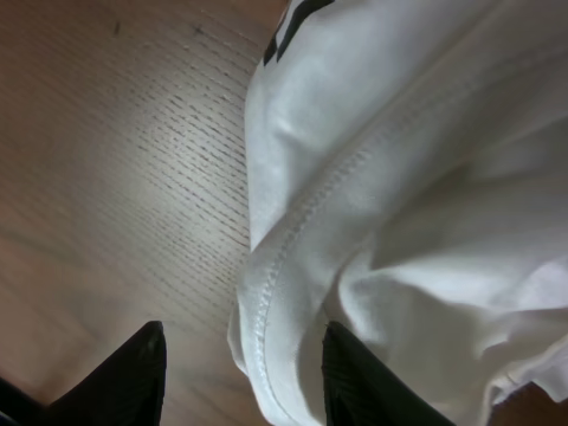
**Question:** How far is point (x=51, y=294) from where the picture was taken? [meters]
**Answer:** Depth: 0.257 meters.

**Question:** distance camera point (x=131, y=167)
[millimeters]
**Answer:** I'd say 197 millimeters.

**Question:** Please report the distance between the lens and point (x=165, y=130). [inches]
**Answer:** The camera is 7.2 inches from point (x=165, y=130).

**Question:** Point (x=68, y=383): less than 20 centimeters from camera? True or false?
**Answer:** False.

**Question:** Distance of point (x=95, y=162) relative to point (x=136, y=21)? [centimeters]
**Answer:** They're about 7.8 centimeters apart.

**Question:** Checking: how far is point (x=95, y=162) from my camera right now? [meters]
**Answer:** The camera is 0.200 meters from point (x=95, y=162).

